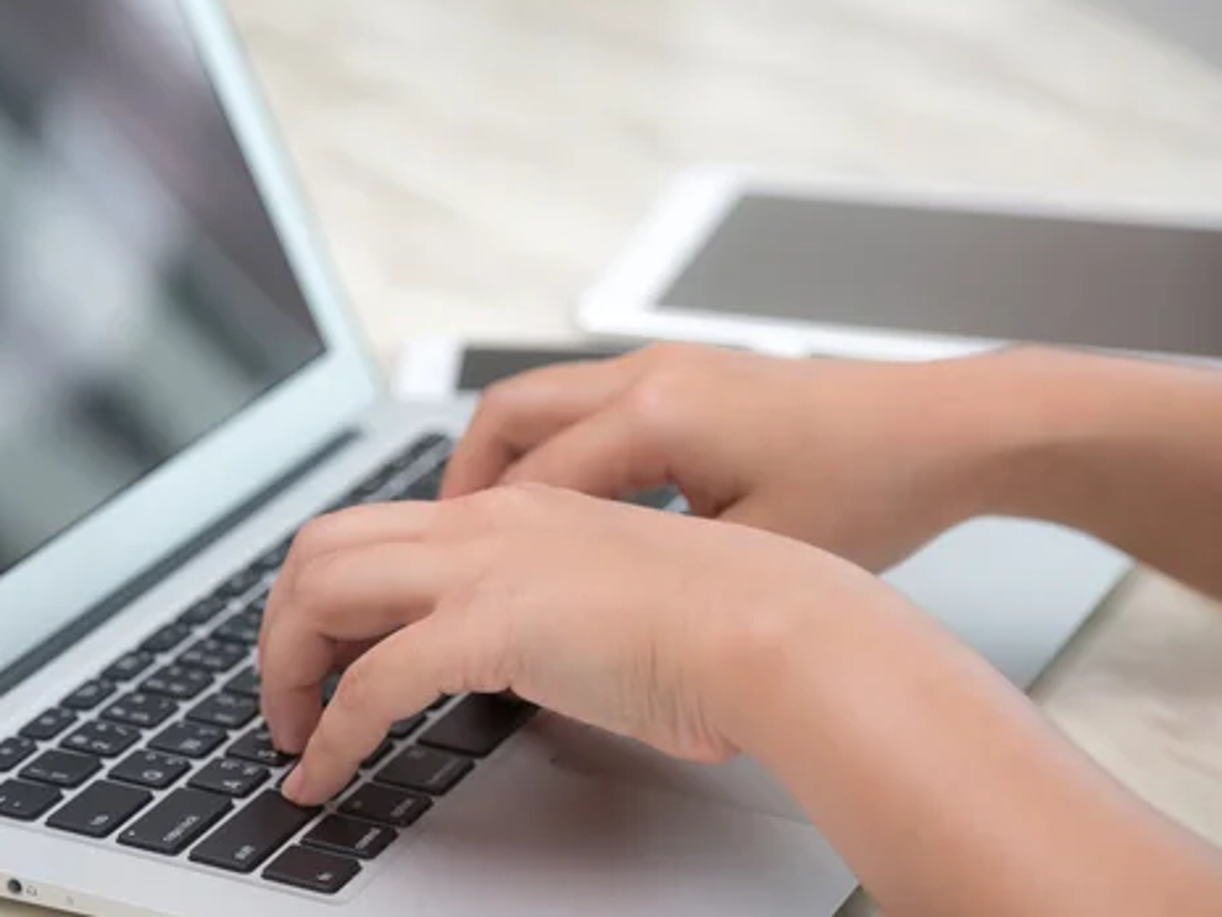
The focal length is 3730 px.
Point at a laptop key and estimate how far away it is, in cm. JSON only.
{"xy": [254, 833], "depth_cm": 85.6}
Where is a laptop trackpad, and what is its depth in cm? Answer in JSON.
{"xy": [662, 770], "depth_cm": 88.6}
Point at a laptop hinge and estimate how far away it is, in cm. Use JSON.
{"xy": [98, 615], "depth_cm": 96.8}
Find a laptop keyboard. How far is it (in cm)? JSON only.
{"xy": [222, 752], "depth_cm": 89.1}
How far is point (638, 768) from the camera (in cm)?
88.8
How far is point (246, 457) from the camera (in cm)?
102.5
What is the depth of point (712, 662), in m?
0.824
